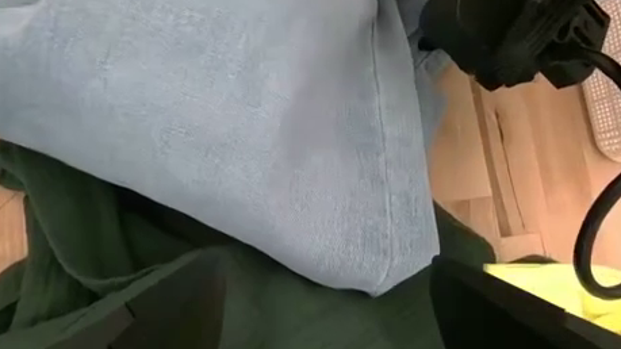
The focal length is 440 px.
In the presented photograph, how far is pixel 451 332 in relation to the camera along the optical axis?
0.095 metres

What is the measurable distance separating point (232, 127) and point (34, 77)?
0.070 meters

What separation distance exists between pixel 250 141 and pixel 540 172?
0.263 metres

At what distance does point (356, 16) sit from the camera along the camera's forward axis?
19.4 cm

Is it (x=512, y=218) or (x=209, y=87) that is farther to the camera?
(x=512, y=218)

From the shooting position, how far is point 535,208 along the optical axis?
1.094 feet

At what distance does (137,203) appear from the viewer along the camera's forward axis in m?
0.228

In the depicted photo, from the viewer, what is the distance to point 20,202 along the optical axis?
250 millimetres

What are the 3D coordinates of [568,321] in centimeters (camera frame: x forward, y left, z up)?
(7.3, -4.3, -2.4)

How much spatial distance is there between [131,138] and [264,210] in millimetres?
55

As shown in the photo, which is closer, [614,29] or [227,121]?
[227,121]

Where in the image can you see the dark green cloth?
(72, 248)

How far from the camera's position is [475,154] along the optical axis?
33.0cm

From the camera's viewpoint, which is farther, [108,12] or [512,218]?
[512,218]

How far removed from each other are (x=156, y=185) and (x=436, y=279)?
0.108m

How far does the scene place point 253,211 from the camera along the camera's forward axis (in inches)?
6.58

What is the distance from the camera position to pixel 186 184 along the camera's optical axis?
0.532ft

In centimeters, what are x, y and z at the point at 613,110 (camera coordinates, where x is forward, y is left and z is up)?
(33.5, -22.4, 4.7)
